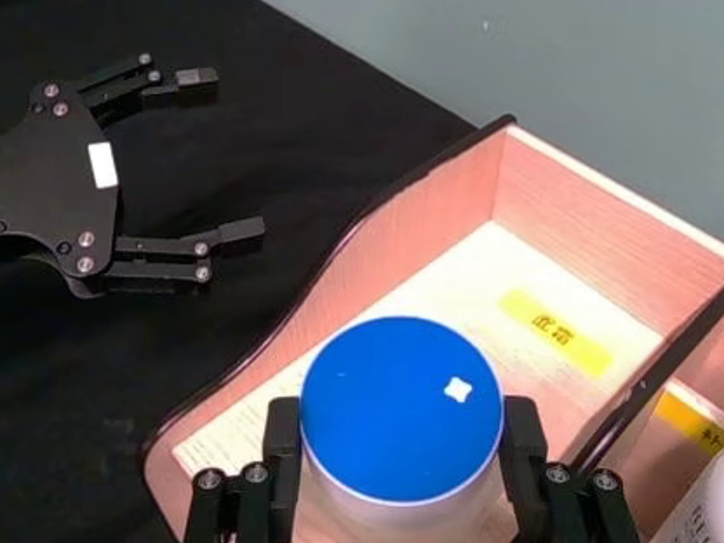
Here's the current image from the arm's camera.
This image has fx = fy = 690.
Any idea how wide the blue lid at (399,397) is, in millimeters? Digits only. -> 44
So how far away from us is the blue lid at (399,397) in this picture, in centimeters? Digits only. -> 15.4
